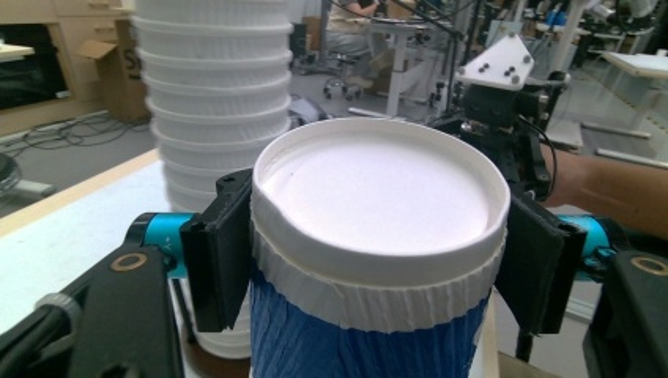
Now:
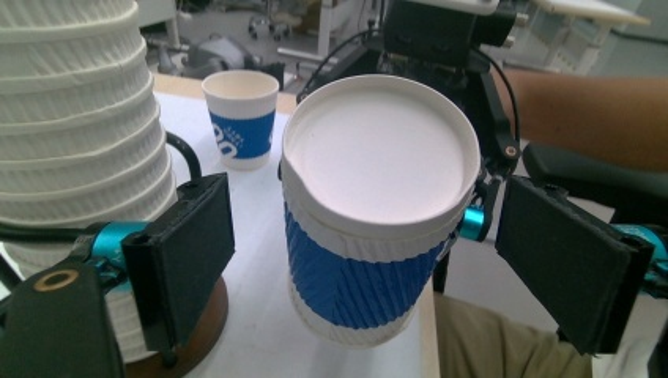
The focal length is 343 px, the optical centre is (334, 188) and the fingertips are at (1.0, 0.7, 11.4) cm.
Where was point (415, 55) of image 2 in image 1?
[481, 120]
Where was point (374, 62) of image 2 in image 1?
[458, 126]
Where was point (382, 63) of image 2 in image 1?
[463, 127]
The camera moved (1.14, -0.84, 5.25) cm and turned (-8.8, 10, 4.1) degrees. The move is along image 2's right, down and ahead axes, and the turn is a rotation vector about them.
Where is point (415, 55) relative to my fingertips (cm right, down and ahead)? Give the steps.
Same point in image 1: (481, 120)
Lens distortion: small
Without the rotation = (481, 120) rotated by (8.8, -10, -4.1) degrees = (412, 60)
Shift in y = 60 − 55 = 5 px, too small to triangulate
Depth by eye ≈ 17.6 cm
Right of the camera = (x − centre x) × depth / focal length = (415 − 334) × 17.6 / 343 = 4.2 cm
Down from the camera = (y − centre y) × depth / focal length = (55 − 188) × 17.6 / 343 = -6.8 cm
From the fingertips = (right, down, depth) − fingertips = (4.2, -6.8, 17.6) − (1.0, 0.7, 11.4) = (3.2, -7.5, 6.2) cm
Between the fingers? no
